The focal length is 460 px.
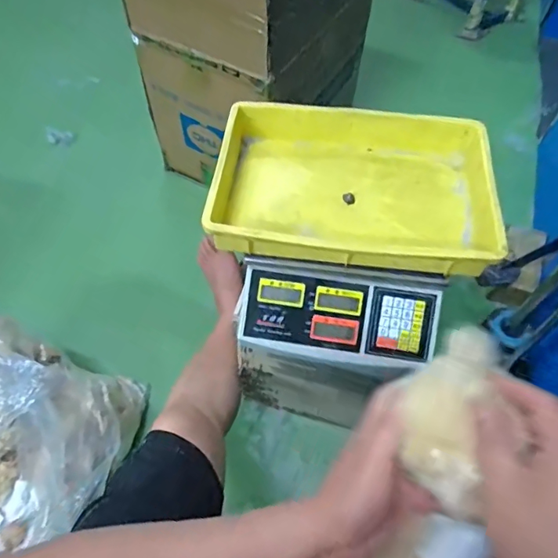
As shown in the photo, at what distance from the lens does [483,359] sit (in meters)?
0.342

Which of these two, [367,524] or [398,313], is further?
[398,313]

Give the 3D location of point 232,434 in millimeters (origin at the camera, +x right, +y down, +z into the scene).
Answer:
(-96, 322, 942)

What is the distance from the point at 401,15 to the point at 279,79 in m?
1.171

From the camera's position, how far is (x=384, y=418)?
363 mm

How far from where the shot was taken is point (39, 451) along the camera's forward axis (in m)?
0.776

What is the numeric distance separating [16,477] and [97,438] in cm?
13.6

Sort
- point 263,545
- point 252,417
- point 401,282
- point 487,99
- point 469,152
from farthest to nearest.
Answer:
point 487,99, point 252,417, point 469,152, point 401,282, point 263,545

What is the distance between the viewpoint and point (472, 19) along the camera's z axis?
168.6 cm

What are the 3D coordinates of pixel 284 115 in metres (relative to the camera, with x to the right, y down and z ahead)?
(0.008, -0.242, 0.674)

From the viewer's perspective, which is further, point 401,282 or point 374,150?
point 374,150

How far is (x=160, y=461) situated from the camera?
0.575 m

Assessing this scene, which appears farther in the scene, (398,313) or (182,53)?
(182,53)

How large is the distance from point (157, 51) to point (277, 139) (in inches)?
20.24

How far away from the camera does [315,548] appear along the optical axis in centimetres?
33.1

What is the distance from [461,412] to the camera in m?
0.335

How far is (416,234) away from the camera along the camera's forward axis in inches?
24.12

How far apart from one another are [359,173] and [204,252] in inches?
17.92

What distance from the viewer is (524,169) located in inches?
54.16

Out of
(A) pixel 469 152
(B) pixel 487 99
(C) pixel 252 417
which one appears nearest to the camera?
(A) pixel 469 152

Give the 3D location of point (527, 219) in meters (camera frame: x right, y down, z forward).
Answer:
(0.680, -0.164, 1.249)

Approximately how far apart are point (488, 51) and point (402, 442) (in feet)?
5.841
